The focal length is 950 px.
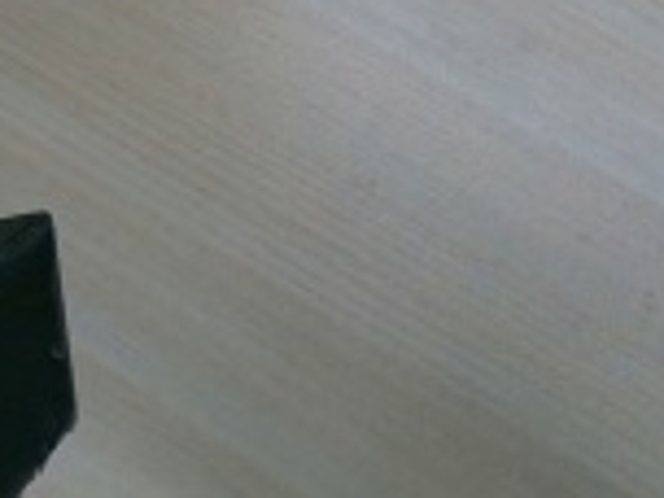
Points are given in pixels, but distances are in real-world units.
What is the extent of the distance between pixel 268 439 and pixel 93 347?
0.037m

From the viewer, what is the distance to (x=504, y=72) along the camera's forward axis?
19.0cm

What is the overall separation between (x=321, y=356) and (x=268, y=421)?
1.5cm

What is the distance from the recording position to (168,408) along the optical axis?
0.581ft

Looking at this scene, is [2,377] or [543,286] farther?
[543,286]

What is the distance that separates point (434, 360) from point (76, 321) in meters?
0.067

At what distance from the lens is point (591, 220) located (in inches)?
7.07

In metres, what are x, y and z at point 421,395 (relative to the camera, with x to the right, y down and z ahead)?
(0.017, 0.026, 0.174)

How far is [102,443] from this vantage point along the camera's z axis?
17.6 centimetres

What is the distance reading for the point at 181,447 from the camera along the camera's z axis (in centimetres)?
17.5

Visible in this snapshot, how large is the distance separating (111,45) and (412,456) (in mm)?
102

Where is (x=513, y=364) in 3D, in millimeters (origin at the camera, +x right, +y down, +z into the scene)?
(34, 21, 174)

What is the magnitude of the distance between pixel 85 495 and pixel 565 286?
0.094 metres

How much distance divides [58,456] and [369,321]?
0.195 ft

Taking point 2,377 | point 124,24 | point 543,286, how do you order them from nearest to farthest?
point 2,377, point 543,286, point 124,24

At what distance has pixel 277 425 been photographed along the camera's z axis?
0.175m

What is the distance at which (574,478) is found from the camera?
0.550ft

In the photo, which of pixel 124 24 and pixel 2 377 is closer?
pixel 2 377

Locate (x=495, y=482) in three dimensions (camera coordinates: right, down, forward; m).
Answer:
(0.029, 0.041, 0.168)

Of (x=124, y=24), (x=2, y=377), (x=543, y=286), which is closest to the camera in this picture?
(x=2, y=377)

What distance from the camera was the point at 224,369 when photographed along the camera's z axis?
17.8 cm

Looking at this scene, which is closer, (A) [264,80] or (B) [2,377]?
(B) [2,377]

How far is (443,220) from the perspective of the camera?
182 mm
